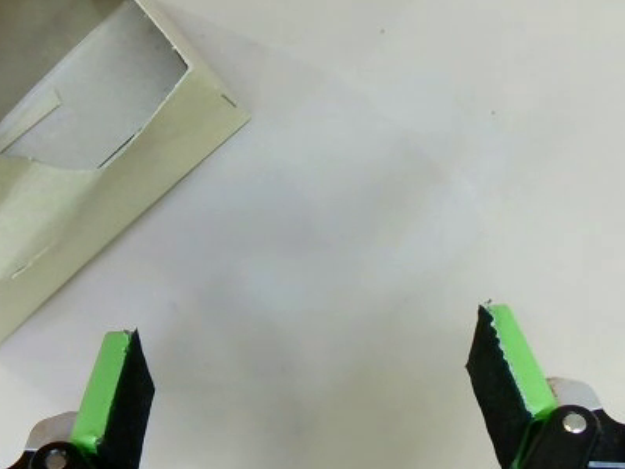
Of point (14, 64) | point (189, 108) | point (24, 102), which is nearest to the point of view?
point (189, 108)

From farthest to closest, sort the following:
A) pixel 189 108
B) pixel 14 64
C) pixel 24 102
pixel 24 102
pixel 14 64
pixel 189 108

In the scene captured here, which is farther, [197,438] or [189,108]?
[197,438]

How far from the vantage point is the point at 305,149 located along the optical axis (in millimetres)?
236

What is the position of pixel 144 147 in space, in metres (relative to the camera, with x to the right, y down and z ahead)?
(-0.057, -0.029, 0.186)

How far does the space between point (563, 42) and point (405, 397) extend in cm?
17.0

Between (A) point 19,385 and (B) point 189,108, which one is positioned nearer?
(B) point 189,108

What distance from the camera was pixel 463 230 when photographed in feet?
0.761

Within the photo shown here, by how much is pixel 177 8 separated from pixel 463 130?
0.139 metres

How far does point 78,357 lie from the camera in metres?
0.247

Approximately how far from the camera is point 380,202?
0.234 meters

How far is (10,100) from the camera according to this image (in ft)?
0.785

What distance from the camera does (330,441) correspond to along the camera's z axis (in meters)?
0.238

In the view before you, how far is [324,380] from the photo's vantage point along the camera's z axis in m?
0.238

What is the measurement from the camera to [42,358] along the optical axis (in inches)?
9.78

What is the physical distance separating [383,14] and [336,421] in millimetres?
177

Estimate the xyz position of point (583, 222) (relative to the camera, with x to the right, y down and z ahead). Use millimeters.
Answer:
(118, -4, 228)

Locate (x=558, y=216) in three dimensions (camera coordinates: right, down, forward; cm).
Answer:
(10.6, -0.6, 22.8)

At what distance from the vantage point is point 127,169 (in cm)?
19.0

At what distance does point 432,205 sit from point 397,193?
0.015m

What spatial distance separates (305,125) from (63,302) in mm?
138

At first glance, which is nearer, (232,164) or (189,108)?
(189,108)

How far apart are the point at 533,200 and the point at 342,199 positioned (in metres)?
0.082
